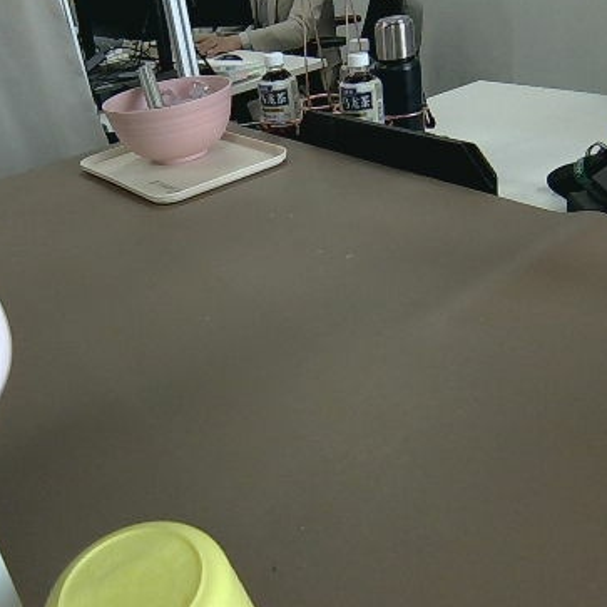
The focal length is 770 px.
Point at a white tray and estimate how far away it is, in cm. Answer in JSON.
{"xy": [236, 156], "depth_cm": 116.1}
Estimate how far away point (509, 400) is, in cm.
53.9
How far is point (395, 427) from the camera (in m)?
0.53
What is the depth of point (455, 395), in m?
0.55
